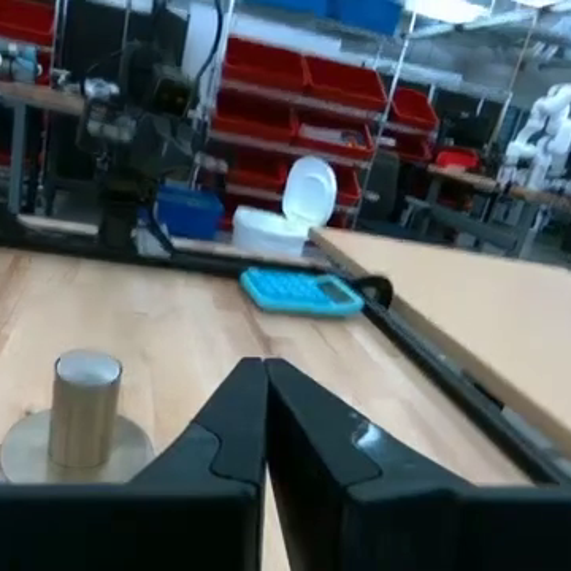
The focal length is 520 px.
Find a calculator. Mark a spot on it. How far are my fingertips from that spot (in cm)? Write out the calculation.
Where the fingertips would meet: at (268, 376), depth ≈ 10.9 cm
Calculator: at (292, 292), depth ≈ 70.8 cm
Forward = object depth − fingertip depth = 70.8 − 10.9 = 59.9 cm
Right of the fingertips ≈ 9.1 cm
Down from the fingertips ≈ -1.4 cm
Straight-line distance = √(forward² + right² + down²) = √(59.9² + 9.1² + (-1.4)²) = 60.6 cm
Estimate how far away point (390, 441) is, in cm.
7.0
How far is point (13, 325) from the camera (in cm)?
51.0
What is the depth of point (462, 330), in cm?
72.6
